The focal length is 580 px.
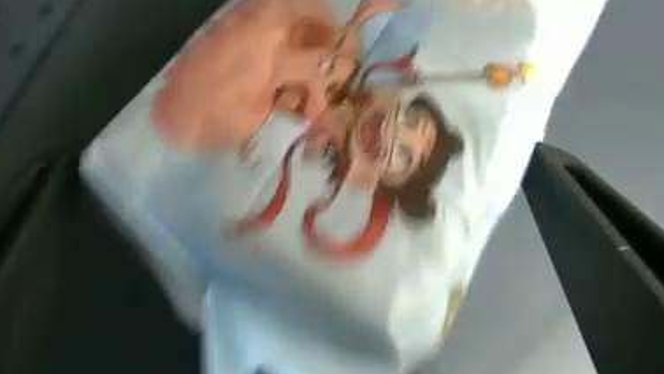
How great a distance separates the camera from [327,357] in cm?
10.3

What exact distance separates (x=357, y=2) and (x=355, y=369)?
2.97 inches

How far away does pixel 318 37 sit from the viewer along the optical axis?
122 millimetres

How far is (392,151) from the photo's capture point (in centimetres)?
10.8

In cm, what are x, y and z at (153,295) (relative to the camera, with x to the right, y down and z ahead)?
(-6.6, 4.1, 21.0)

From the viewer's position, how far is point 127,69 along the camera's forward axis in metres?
0.258

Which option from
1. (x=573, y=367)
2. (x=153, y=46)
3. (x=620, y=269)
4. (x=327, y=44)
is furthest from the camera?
(x=153, y=46)

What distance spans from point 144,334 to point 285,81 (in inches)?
5.04

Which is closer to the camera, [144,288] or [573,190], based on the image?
[573,190]

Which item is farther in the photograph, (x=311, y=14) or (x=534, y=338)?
(x=534, y=338)

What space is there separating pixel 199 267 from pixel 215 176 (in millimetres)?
17

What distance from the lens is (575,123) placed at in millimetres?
232

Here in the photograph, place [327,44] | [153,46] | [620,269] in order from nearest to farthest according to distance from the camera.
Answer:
[620,269], [327,44], [153,46]

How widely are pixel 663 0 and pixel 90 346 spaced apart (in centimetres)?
26.6

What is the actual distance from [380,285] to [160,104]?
56mm

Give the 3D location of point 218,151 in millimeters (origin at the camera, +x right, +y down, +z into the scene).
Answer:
(-22, -7, 109)

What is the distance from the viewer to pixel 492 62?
0.119m

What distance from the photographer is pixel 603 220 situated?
10.3 cm

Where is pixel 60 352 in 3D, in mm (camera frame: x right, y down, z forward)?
(-98, 60, 199)

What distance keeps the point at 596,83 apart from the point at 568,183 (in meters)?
0.145

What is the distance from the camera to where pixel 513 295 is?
7.99 inches

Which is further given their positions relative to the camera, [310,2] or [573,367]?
[573,367]

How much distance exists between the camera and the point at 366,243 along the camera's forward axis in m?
0.101
